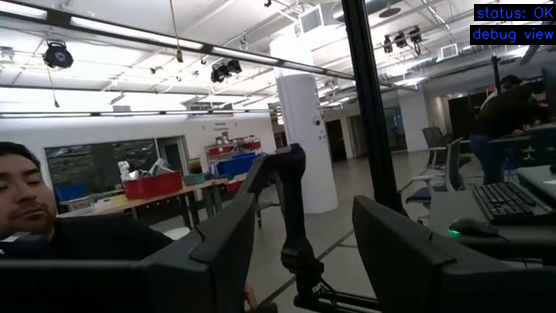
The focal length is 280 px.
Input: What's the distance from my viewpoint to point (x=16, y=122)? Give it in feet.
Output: about 15.6ft
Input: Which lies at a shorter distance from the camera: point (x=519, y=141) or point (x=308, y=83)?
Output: point (x=519, y=141)
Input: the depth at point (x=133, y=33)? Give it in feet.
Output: about 7.2ft
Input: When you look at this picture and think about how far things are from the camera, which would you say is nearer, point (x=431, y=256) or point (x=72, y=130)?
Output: point (x=431, y=256)
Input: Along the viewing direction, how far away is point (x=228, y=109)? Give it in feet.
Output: about 18.9ft
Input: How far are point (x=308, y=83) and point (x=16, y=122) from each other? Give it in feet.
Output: about 16.3ft
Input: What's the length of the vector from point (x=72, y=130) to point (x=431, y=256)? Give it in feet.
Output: about 20.5ft
